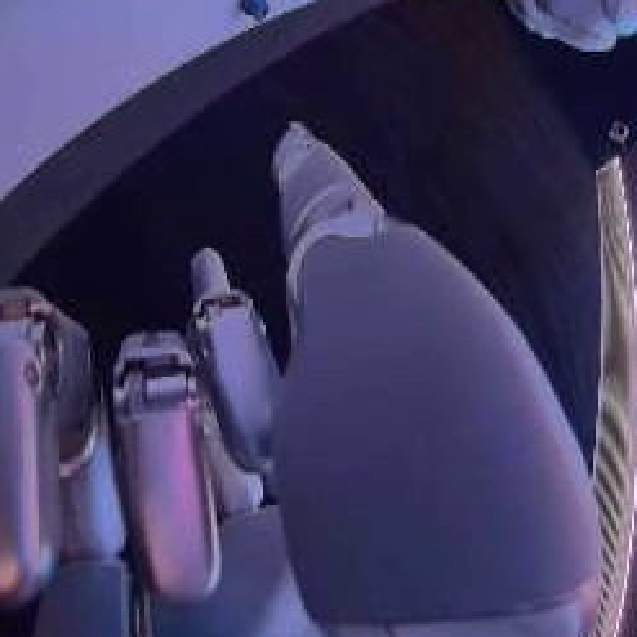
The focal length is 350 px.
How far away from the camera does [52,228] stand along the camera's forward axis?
250 millimetres

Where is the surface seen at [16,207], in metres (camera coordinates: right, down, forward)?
(-0.215, -0.061, 0.188)

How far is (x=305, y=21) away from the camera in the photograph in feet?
1.323

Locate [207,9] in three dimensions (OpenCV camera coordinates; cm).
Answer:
(-8.6, -19.0, 21.8)

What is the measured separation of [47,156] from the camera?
0.178 metres

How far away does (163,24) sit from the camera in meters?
0.192

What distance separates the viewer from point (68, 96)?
0.162 meters

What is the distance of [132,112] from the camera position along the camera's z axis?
0.249 meters

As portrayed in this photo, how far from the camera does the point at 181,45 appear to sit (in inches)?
8.91

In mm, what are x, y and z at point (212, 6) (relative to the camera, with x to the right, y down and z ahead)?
(-82, -193, 220)

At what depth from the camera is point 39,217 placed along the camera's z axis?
22.2cm

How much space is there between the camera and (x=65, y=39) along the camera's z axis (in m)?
0.130
